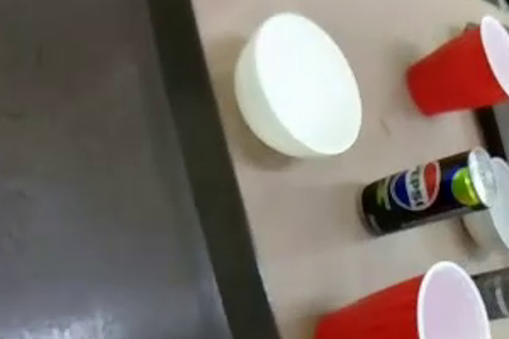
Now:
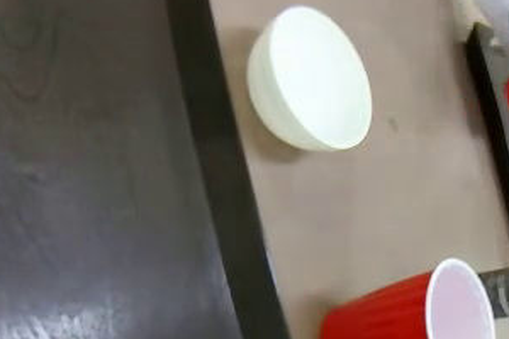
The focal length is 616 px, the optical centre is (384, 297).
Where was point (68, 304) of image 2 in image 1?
[59, 317]
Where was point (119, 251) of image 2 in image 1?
[109, 264]
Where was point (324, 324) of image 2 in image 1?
[319, 330]
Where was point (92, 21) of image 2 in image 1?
[77, 35]
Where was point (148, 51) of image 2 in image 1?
[134, 64]
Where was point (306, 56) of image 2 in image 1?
[292, 63]
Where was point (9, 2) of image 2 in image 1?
out of view
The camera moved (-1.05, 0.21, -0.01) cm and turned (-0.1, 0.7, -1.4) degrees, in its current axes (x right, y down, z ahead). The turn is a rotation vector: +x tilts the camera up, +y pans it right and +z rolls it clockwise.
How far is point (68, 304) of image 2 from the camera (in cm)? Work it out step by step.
In image 1: (59, 317)
Lens distortion: too large to triangulate
Depth ~ 28.8 cm
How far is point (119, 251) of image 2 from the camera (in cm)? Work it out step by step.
In image 1: (109, 264)
Lens distortion: too large to triangulate
Depth ~ 31.9 cm
